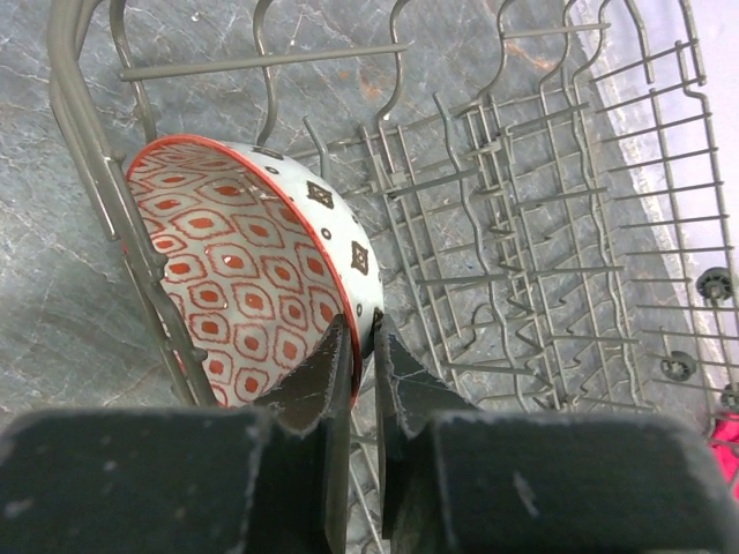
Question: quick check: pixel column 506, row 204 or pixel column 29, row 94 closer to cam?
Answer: pixel column 29, row 94

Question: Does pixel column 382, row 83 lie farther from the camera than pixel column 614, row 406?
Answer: no

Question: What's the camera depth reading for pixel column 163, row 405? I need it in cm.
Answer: 20.8

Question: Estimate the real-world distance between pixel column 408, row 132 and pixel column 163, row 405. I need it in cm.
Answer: 22.0

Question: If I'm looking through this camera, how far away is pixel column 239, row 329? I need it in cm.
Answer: 20.0

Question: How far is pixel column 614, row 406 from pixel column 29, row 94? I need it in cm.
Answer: 51.9

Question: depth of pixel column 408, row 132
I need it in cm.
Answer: 30.2

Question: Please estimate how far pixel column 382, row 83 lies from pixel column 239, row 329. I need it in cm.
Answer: 18.6

